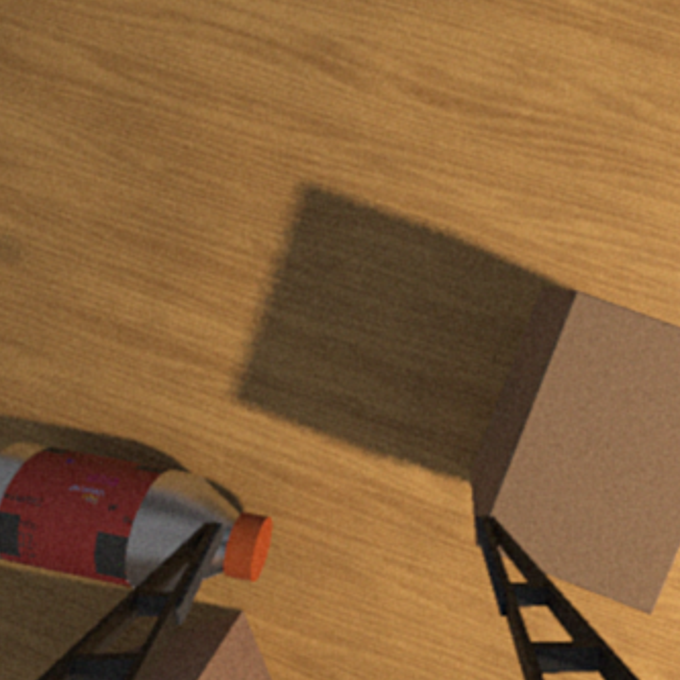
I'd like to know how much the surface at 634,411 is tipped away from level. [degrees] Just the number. 0
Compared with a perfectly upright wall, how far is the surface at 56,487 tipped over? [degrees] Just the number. 45
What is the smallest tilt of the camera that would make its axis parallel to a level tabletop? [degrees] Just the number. 78
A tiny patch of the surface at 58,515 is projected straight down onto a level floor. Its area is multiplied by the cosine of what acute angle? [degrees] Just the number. 20
